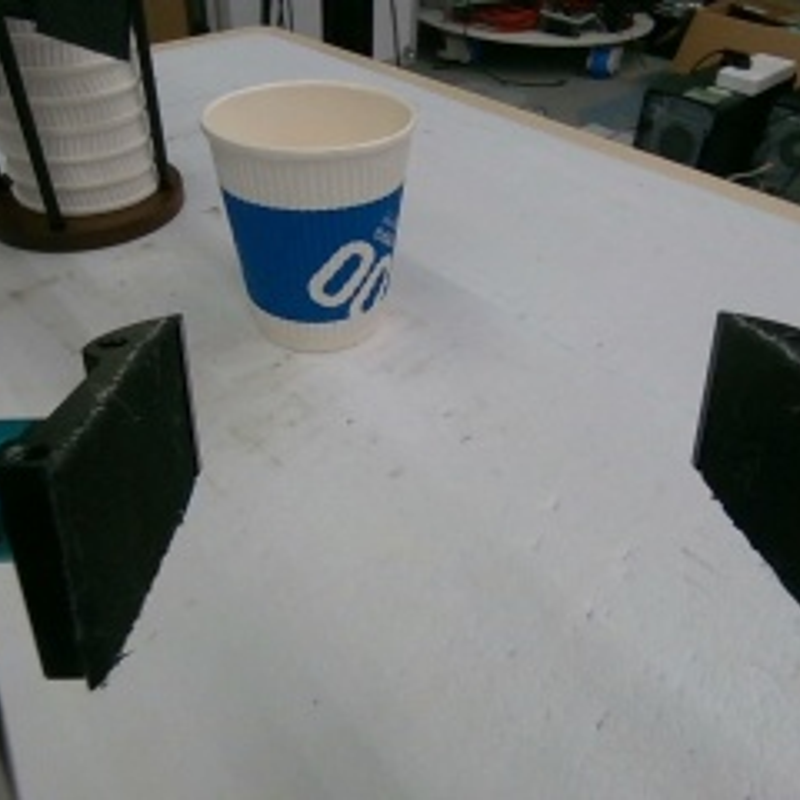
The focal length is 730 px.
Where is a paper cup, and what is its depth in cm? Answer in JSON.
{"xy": [285, 161], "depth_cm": 24.7}
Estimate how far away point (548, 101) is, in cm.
280.8
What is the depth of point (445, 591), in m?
0.219
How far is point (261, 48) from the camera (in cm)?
67.3
